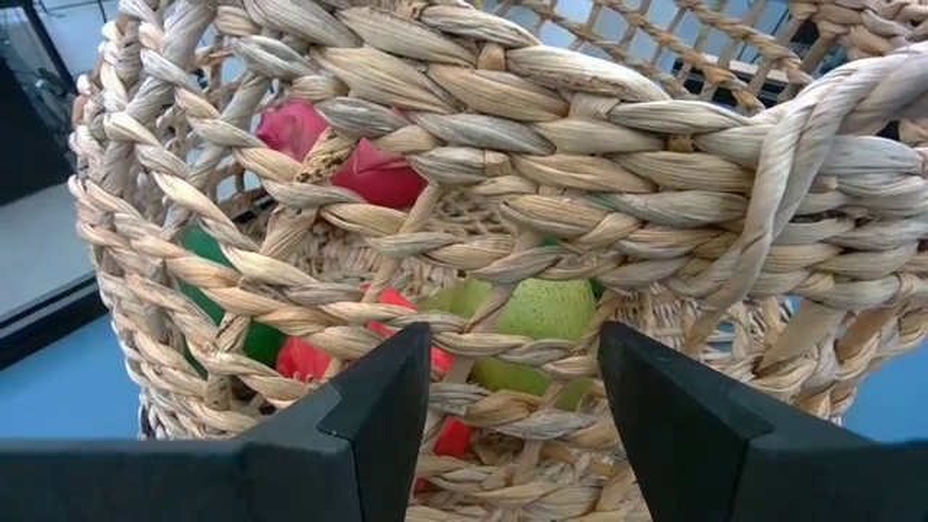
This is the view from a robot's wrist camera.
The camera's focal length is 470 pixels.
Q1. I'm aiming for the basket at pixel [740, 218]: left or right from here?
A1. right

